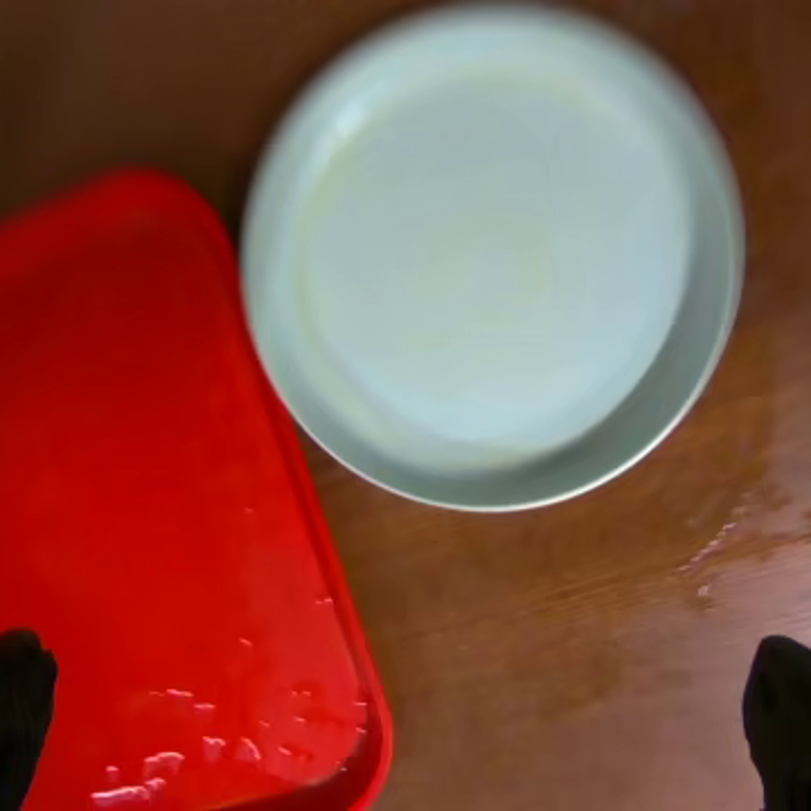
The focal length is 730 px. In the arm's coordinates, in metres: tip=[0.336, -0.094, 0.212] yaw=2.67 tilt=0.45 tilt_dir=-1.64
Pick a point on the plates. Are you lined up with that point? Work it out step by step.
Plates: at (494, 248)
Going straight down, the gripper lands at: (491, 483)
Error right in the image ≈ 0.000 m
Error up in the image ≈ 0.097 m
Image right, in the arm's axes = (cos(yaw), sin(yaw)) = (cos(2.67), sin(2.67)) = (-0.891, 0.454)
Image up, in the arm's axes = (-sin(yaw), cos(yaw)) = (-0.454, -0.891)
Move = error right × image right + error up × image up = 0.000 × (-0.891, 0.454) + 0.097 × (-0.454, -0.891) = (-0.044, -0.086) m
New position = tip + move = (0.336, -0.094) + (-0.044, -0.086) = (0.292, -0.180) m
Length of the move = √((-0.044)² + (-0.086)²) = 0.097 m
Lined up (within 0.02 m)? 0.097 ≥ 0.02, so no
